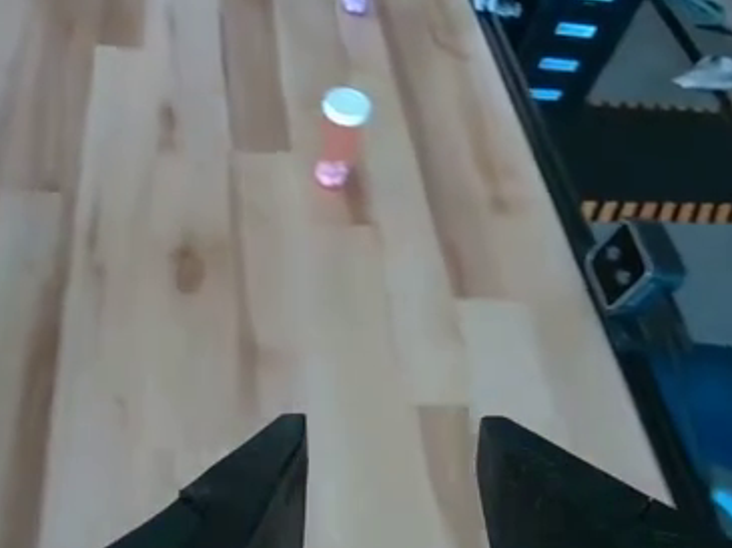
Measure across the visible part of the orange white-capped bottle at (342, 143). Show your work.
Physical size ≈ 6.4 cm
Opposite edges: (337, 187), (349, 87)
Size in the image = sqrt((349 - 337)^2 + (187 - 87)^2) = 101 px
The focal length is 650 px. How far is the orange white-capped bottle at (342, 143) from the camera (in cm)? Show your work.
Distance from the camera = focal length * physical size / size in the image = 650 * 6.4 / 101 = 41.2 cm
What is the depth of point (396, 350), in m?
0.370
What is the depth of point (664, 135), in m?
2.052
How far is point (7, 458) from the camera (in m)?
0.297
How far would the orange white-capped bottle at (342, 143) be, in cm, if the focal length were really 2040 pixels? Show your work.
Distance from the camera = focal length * physical size / size in the image = 2040 * 6.4 / 101 = 129.3 cm
